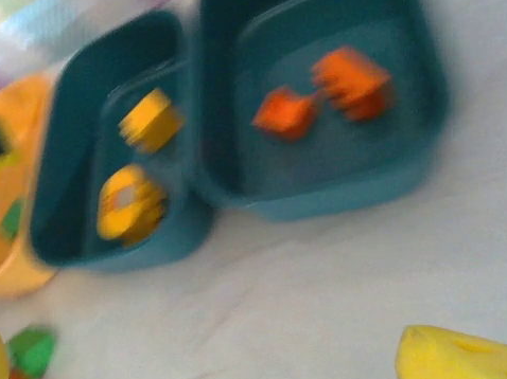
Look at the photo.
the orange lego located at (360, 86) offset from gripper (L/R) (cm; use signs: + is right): 11.0
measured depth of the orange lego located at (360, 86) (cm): 28.0
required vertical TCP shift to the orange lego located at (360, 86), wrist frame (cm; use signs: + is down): -1.4
